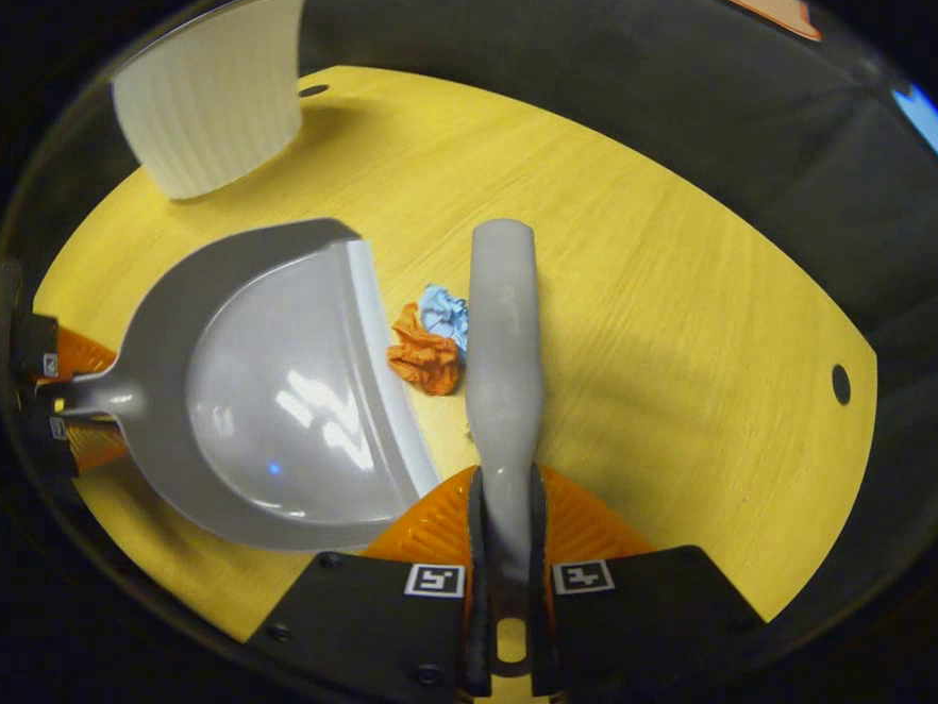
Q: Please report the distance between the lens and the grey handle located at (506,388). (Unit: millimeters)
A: 125 mm
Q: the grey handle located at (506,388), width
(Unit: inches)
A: 1.1 in
